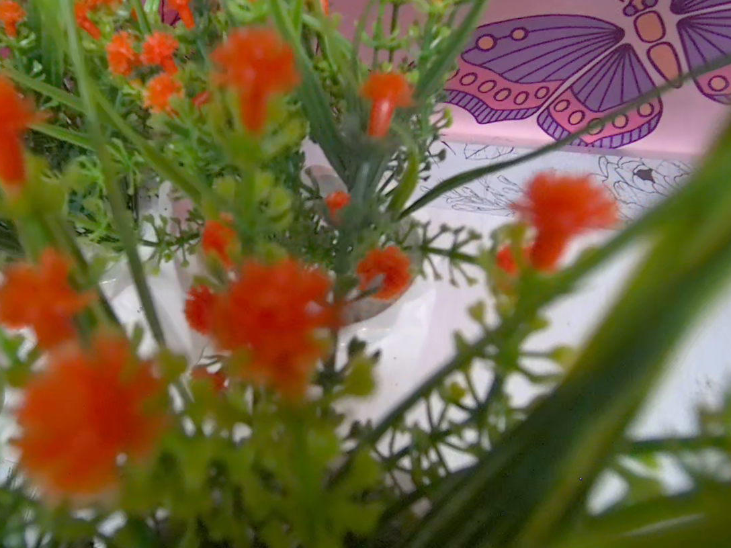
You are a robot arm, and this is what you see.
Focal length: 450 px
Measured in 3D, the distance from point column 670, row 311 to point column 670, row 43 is 402 millimetres.
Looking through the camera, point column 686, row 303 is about 72 millimetres away.
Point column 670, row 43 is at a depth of 390 millimetres.
